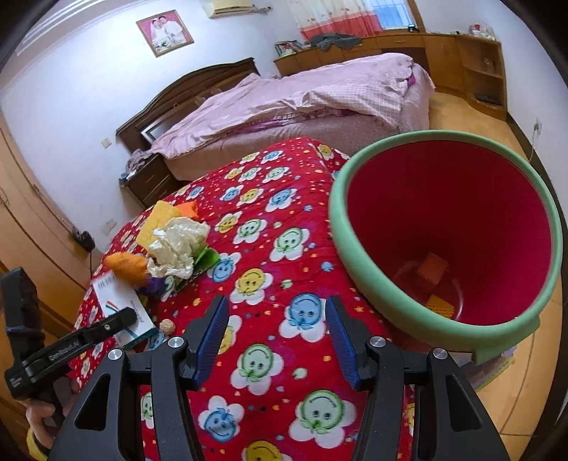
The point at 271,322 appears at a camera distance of 156 millimeters.
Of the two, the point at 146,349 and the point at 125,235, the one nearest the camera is the point at 146,349.
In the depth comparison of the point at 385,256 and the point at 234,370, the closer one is the point at 234,370.
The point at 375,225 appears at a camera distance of 261 millimeters.
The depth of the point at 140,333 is 178 millimeters.
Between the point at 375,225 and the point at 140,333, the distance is 300 millimeters.
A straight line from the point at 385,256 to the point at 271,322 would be 239 millimeters long.
